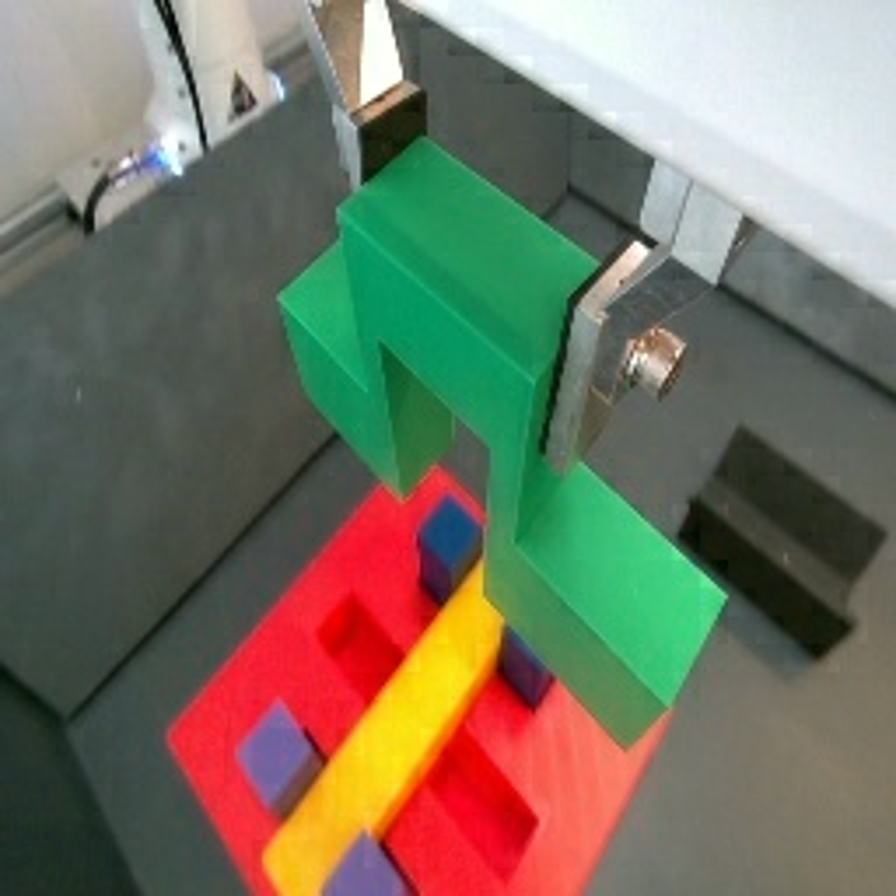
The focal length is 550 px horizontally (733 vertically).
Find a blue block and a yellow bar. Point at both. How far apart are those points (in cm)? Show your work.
Blue block: pixel (449, 544), depth: about 33.7 cm
Yellow bar: pixel (407, 722), depth: about 31.9 cm
Difference in the image plane: about 8.0 cm
Depth difference = 33.7 - 31.9 = 1.8 cm
Straight-line distance = sqrt(difference in the image plane^2 + depth difference^2) = sqrt(8.0^2 + 1.8^2) = 8.2 cm
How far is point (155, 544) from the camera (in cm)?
43.1
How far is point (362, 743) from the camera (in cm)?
31.5
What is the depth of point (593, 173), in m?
0.642
